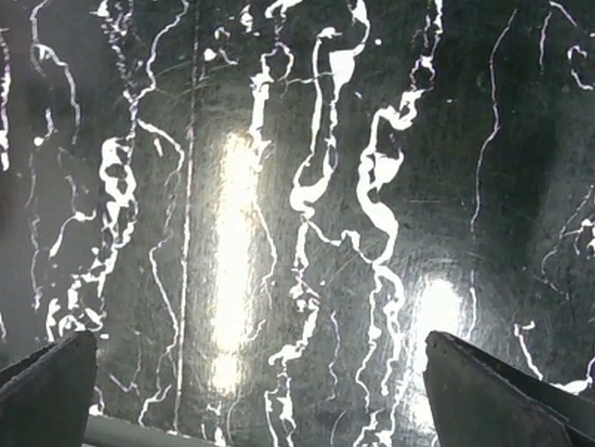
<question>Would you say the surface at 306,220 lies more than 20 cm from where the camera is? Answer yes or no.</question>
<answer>yes</answer>
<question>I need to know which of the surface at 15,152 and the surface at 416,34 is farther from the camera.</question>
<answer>the surface at 15,152</answer>
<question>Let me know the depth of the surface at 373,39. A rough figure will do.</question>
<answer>about 33 cm</answer>
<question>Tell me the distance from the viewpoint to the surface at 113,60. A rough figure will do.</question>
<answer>about 37 cm</answer>
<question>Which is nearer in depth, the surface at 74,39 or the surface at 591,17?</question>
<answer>the surface at 591,17</answer>
